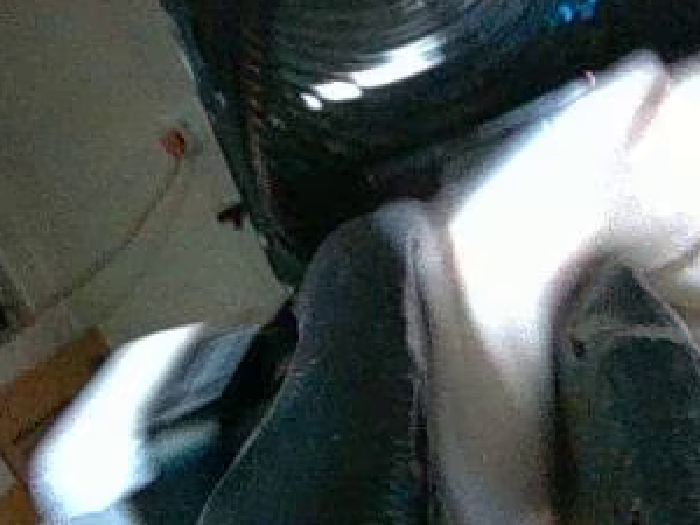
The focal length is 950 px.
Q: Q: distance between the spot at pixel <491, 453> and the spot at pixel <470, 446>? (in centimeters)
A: 0.2
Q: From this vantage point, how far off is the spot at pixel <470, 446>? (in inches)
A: 3.3
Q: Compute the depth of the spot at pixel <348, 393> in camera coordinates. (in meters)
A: 0.068
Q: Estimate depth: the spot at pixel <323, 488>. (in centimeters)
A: 6.1
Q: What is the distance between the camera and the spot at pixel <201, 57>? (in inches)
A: 30.7
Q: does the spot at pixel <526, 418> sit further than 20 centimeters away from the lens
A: Nope
